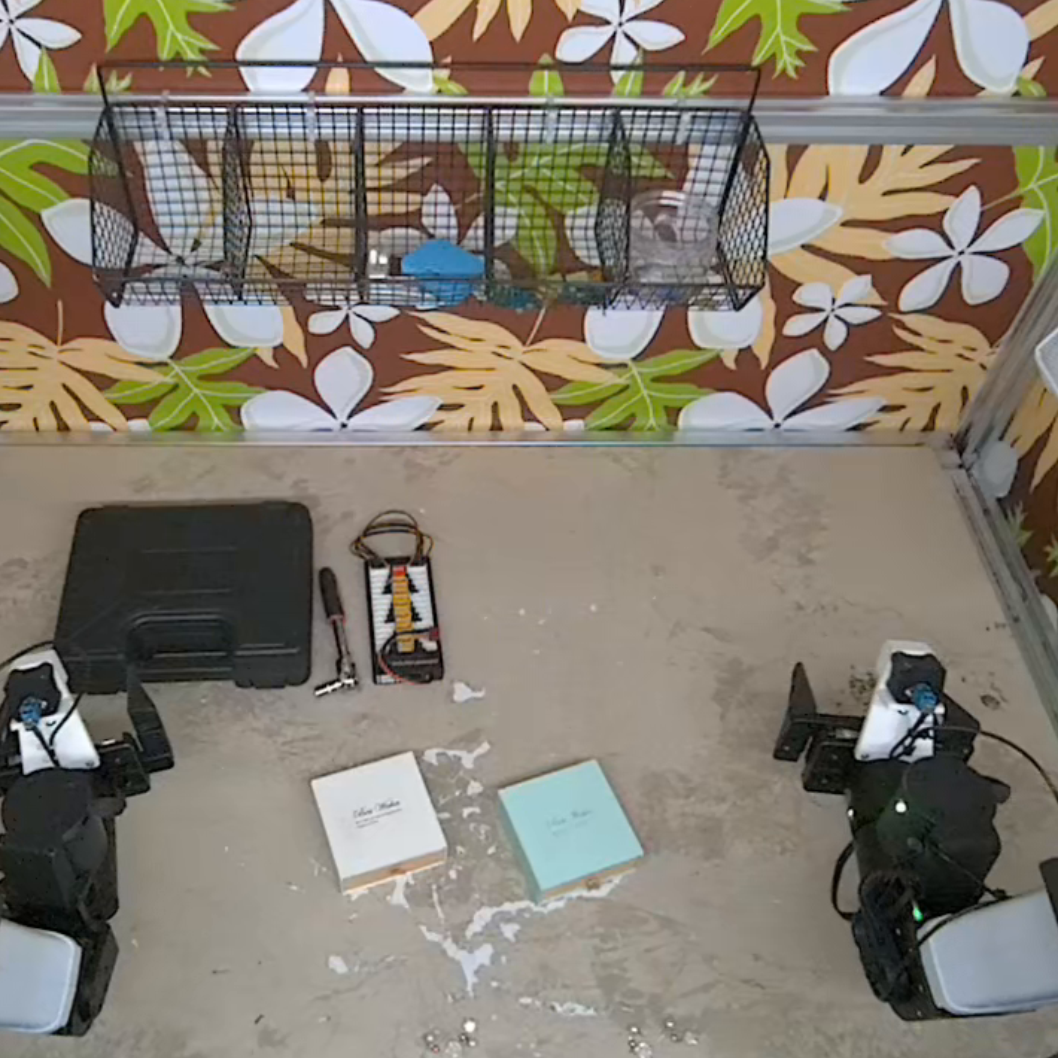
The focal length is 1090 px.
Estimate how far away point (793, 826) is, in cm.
94.6
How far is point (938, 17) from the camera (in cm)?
90.3
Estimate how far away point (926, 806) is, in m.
0.699
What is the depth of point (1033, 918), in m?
0.580
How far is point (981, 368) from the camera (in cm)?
119.9
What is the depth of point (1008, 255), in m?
1.085
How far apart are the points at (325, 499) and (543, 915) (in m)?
0.495
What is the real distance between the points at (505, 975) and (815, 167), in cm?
76.9
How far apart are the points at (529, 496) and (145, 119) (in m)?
0.539
